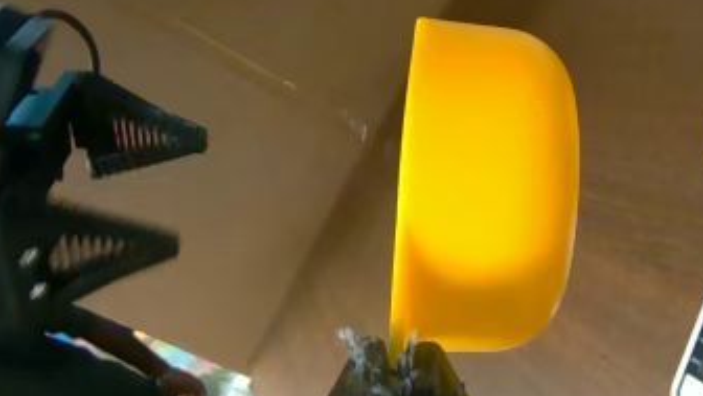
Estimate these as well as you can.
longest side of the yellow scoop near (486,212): 5.3 cm
